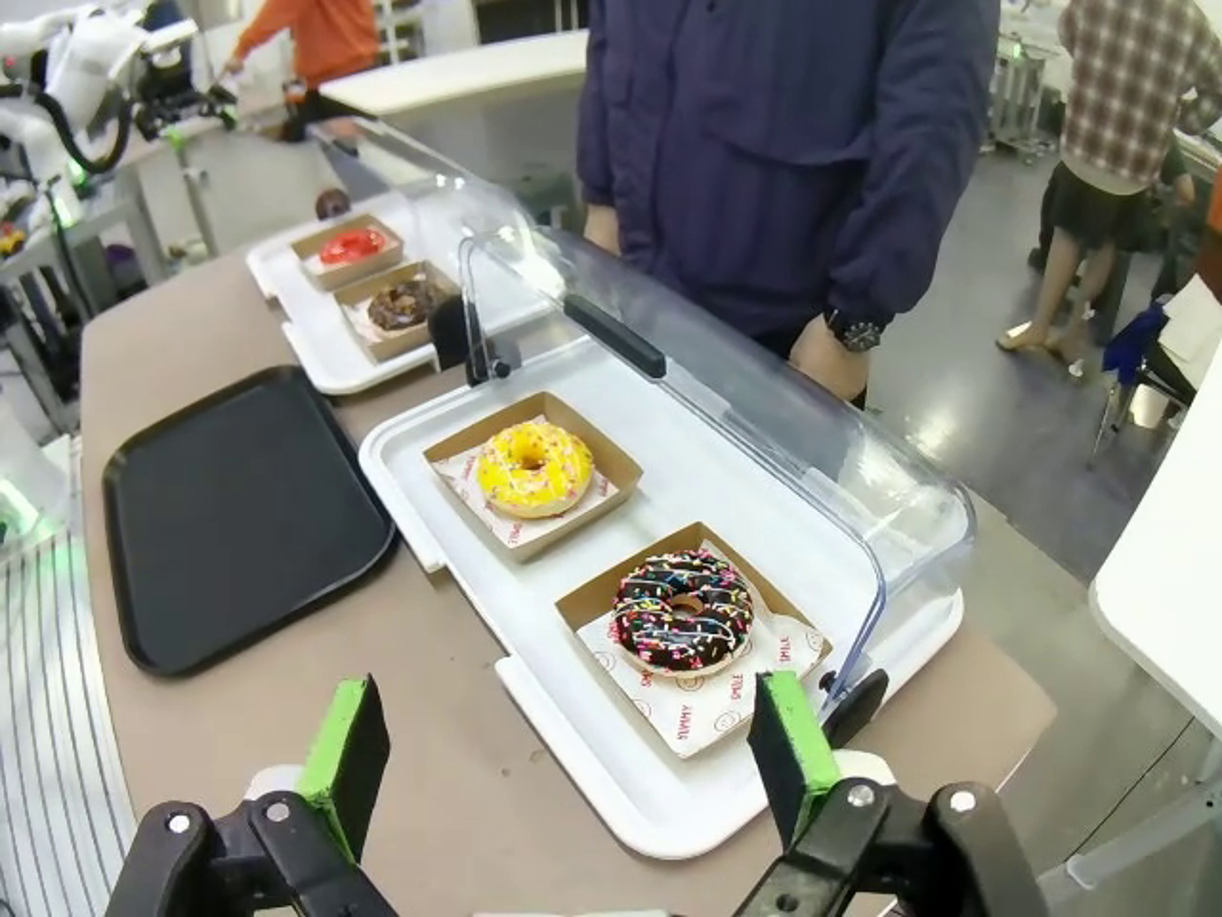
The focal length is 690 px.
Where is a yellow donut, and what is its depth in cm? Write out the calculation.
Location: (537, 469)
Edges: (478, 469), (592, 469)
Apparent size = 592 − 478 = 114 px
Real size ≈ 9.3 cm
Distance from the camera = focal length × real size / apparent size = 690 × 9.3 / 114 = 56.3 cm
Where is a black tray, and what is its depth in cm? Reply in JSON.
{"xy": [243, 514], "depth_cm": 56.9}
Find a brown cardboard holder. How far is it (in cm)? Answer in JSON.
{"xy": [613, 459], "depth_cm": 56.7}
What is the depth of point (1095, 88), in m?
1.393
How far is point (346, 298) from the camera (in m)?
0.788
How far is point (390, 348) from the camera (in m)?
0.712
